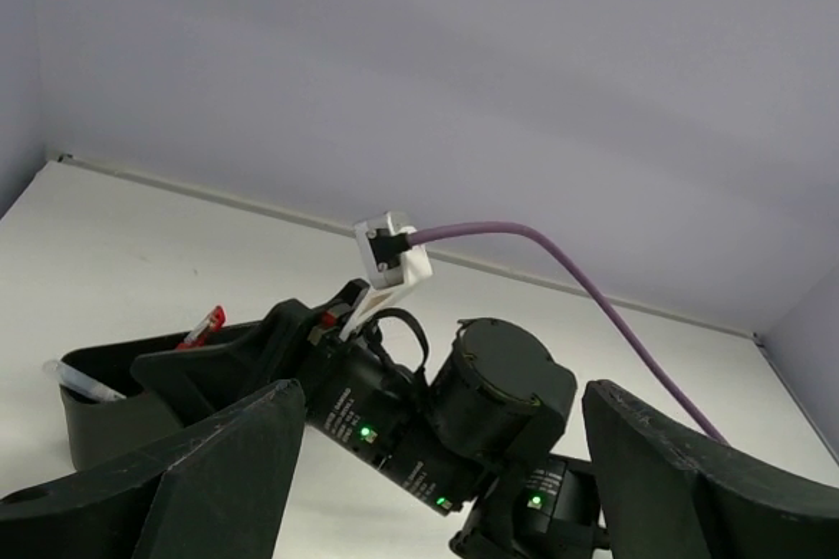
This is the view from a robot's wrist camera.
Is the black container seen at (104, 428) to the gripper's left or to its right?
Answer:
left
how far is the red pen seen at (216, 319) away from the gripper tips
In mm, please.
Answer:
317 mm
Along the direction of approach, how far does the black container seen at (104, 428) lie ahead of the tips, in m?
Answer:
0.101 m
